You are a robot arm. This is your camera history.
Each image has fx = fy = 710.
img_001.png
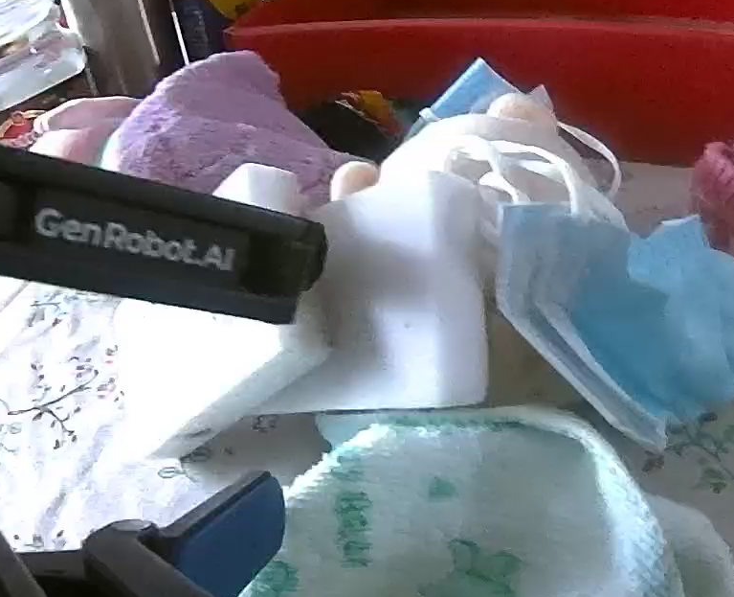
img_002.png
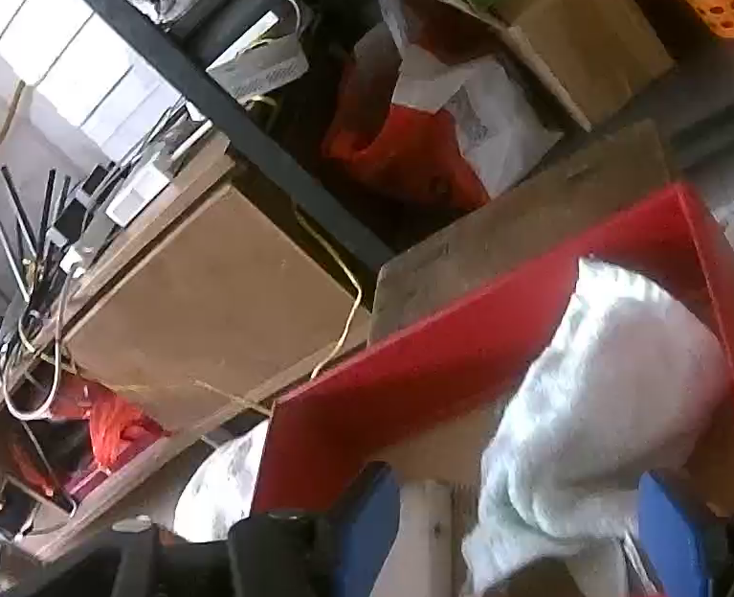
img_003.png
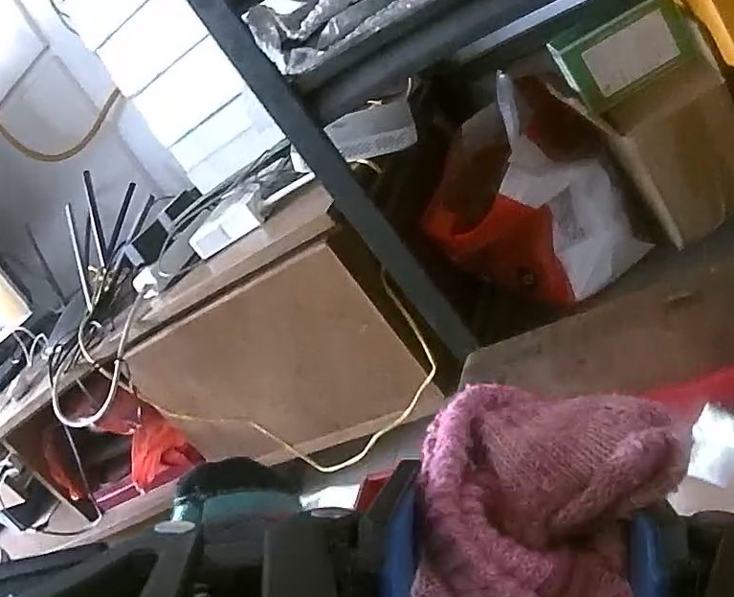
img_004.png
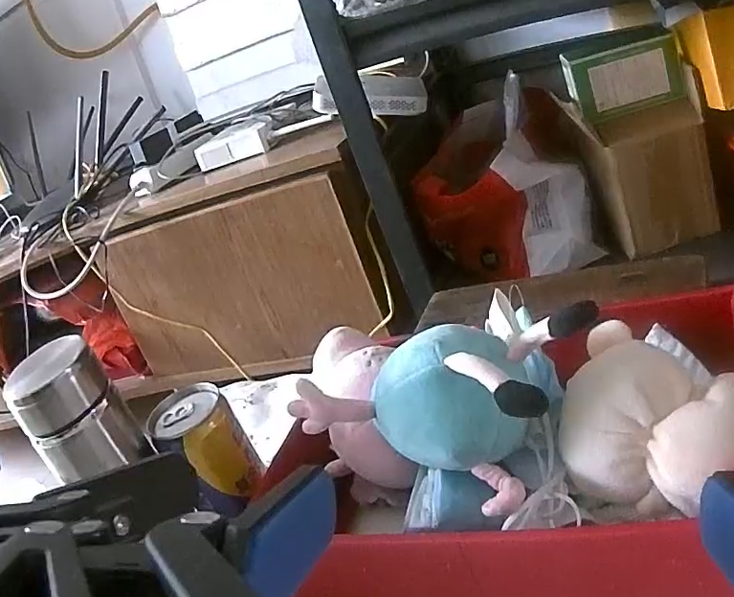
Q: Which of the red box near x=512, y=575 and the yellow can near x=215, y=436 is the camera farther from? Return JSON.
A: {"value": "yellow can"}
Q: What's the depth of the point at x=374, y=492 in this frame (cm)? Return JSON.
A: {"value_cm": 42.3}
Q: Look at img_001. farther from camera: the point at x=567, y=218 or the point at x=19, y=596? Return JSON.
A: {"value": "point at x=567, y=218"}
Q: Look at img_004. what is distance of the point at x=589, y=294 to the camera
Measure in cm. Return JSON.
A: {"value_cm": 60.9}
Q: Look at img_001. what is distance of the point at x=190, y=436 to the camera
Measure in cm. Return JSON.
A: {"value_cm": 21.5}
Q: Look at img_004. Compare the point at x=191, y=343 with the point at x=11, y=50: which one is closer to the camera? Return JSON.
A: {"value": "point at x=191, y=343"}
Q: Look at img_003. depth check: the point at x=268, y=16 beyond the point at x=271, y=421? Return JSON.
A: {"value": false}
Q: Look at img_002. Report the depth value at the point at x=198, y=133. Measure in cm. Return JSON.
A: {"value_cm": 81.0}
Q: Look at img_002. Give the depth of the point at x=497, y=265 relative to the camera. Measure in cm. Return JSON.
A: {"value_cm": 51.5}
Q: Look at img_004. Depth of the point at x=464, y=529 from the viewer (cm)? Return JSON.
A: {"value_cm": 34.7}
